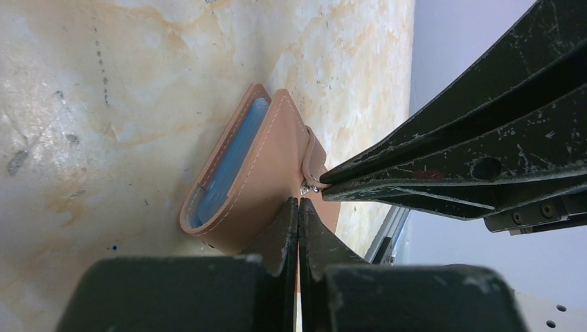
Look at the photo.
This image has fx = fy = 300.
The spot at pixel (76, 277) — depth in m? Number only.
0.085

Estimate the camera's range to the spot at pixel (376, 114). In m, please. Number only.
0.341

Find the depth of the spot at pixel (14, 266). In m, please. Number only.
0.073

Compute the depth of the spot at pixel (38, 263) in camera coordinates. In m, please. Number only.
0.077

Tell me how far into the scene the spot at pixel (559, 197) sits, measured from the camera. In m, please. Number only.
0.108

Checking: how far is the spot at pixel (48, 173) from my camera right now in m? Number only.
0.076

